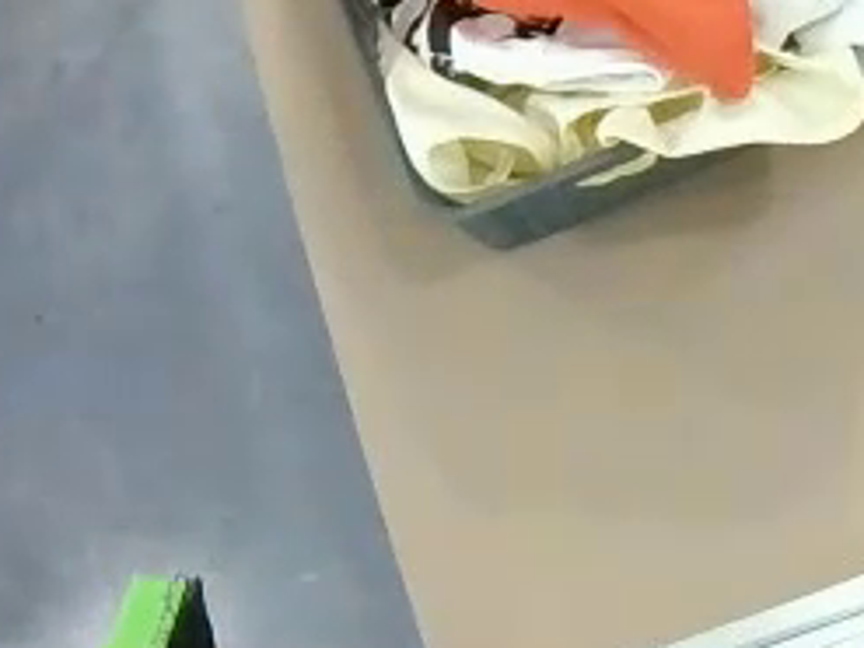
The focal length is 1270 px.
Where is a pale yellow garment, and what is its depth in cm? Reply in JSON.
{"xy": [480, 138], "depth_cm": 53.8}
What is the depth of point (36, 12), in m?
1.762
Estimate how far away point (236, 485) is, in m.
1.553
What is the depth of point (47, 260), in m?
1.666
